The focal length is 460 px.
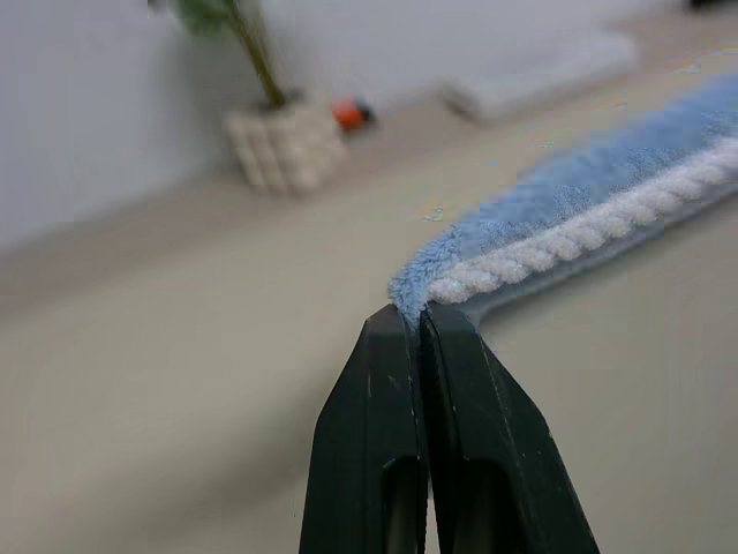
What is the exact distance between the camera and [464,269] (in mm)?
107

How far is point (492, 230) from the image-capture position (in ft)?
0.382

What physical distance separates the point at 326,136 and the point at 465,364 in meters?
0.435

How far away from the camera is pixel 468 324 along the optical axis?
0.082 meters

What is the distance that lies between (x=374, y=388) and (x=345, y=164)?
0.398 metres

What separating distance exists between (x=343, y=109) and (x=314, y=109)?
8.8 centimetres

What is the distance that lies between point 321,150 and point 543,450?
438 mm

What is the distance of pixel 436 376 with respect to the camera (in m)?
0.072

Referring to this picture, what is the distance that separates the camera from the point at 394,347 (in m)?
0.076

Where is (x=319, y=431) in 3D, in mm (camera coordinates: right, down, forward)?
(-7, 21, 65)

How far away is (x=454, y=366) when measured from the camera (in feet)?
0.234

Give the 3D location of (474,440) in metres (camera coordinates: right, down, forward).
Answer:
(0.014, 0.021, 0.061)

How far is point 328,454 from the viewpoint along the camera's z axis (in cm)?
6.1

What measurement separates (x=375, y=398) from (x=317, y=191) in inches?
14.33

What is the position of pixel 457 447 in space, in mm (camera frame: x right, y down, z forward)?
(12, 22, 61)

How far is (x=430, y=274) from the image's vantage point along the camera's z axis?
10.2 cm

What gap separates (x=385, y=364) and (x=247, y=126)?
0.413 m

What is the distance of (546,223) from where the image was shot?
121 mm
